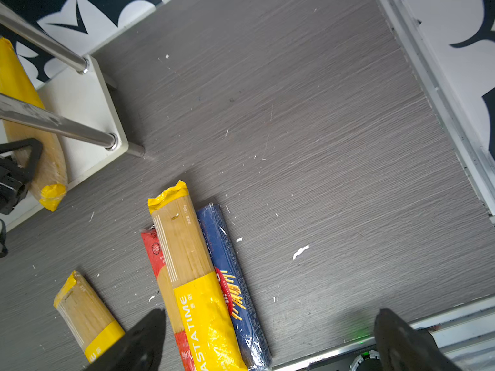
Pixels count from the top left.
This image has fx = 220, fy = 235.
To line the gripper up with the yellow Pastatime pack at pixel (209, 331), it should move 4.2 inches left and 9.6 inches down.
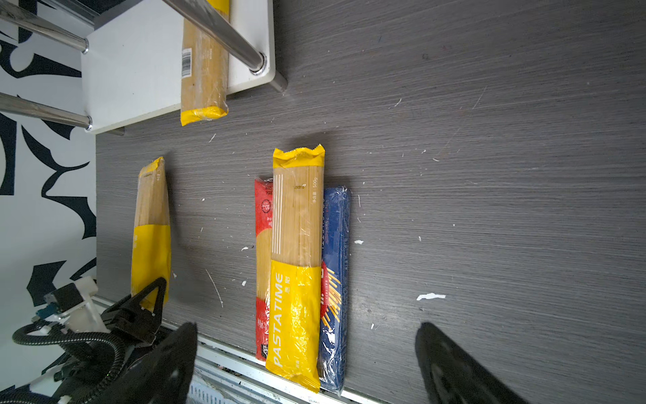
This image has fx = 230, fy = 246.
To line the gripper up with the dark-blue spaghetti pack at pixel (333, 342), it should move 1.1 inches right and 8.7 inches down.
